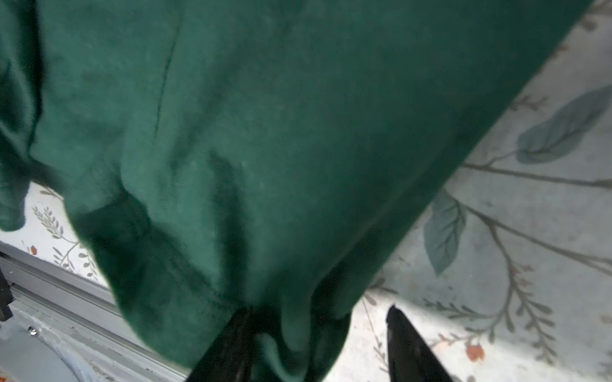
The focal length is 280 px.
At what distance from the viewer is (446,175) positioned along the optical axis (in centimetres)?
8.1

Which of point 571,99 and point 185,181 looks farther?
point 185,181

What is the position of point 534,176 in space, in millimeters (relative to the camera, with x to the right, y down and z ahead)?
(63, -4, 74)

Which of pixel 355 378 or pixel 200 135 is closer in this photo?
pixel 200 135

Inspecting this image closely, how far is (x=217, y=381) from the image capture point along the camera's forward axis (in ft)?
0.231

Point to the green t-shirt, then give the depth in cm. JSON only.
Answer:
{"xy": [236, 92], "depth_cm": 8.0}

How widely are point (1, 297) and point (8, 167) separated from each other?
0.634 feet

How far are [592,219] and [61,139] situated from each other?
0.186 m

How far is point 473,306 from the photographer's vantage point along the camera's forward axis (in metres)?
0.097

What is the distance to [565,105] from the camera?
2.55 inches

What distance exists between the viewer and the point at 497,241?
85 millimetres

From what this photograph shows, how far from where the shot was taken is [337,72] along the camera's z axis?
0.071 m

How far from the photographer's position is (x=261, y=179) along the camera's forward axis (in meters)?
0.089

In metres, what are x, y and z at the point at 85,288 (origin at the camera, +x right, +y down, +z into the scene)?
(-0.146, 0.059, 0.202)

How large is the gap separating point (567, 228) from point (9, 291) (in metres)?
0.371

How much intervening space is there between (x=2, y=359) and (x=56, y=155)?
0.789 ft

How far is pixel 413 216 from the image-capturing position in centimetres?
9.0

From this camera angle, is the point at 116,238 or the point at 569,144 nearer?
the point at 569,144
